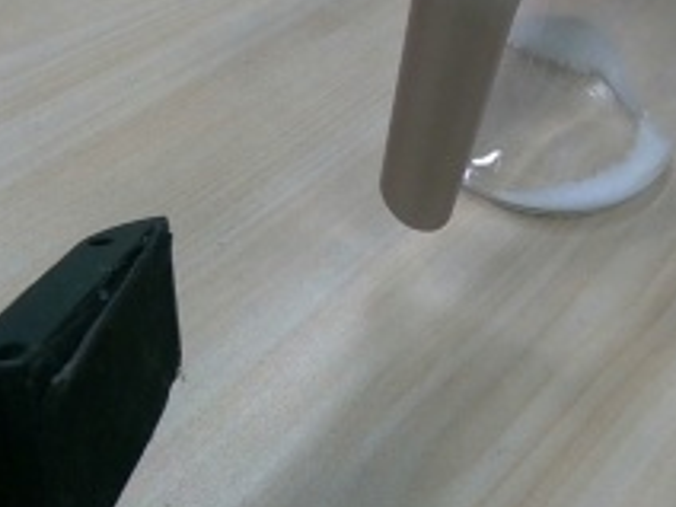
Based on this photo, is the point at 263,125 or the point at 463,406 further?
the point at 263,125

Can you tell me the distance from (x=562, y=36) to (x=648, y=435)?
88 mm

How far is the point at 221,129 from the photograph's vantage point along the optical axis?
198mm

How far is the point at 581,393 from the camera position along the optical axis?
15.5 cm

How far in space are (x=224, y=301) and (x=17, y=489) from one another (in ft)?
0.322

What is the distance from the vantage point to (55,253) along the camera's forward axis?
0.172 m

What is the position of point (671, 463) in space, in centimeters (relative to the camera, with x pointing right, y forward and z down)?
(7.1, 14.6, 4.5)

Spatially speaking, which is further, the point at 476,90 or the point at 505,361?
the point at 505,361

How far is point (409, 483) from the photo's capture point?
0.143 meters

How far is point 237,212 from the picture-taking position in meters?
0.181

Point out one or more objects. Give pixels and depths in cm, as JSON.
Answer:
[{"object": "jar", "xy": [613, 30], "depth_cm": 13.6}]

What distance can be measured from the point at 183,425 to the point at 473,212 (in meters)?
0.090

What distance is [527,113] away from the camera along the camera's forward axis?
158mm

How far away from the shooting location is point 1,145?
191 mm

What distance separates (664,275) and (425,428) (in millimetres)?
76

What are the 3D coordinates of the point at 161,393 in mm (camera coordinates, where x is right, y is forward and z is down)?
(-23, 95, 18)

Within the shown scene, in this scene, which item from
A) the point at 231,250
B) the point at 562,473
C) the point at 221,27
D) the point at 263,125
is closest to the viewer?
the point at 562,473

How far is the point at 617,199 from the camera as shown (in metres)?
0.182
